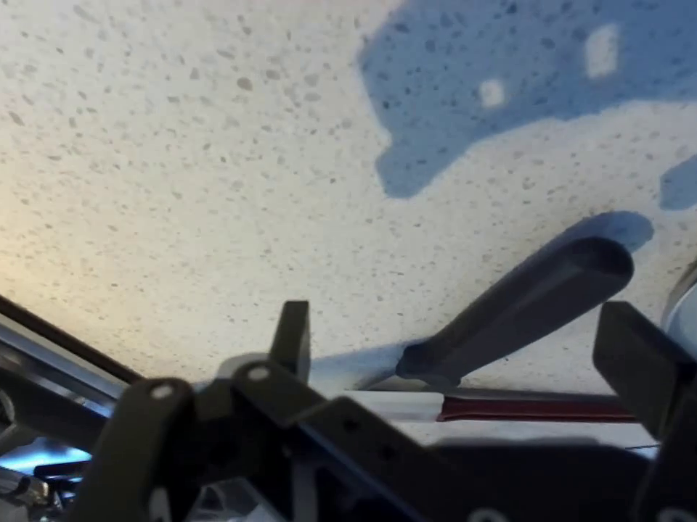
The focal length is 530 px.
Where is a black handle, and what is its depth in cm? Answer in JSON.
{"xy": [573, 274], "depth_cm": 18.7}
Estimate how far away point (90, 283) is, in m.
0.242
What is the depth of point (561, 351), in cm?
27.2
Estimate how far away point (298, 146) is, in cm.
17.3
